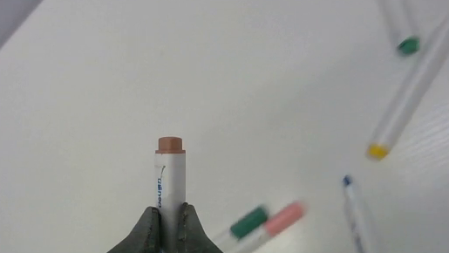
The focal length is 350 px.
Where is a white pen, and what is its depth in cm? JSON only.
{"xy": [169, 177], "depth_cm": 13.6}
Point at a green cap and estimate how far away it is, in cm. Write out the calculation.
Location: (250, 219)
Endpoints: (232, 236), (266, 210)
Size in the image = √((266 − 232)² + (236 − 210)²) = 43 px
Physical size ≈ 3.4 cm
Distance from the camera = focal length × physical size / size in the image = 350 × 3.4 / 43 = 27.7 cm
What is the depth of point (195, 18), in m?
0.323
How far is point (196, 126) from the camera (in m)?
0.310
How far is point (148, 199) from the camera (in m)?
0.328
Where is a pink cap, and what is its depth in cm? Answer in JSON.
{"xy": [287, 215], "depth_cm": 25.5}
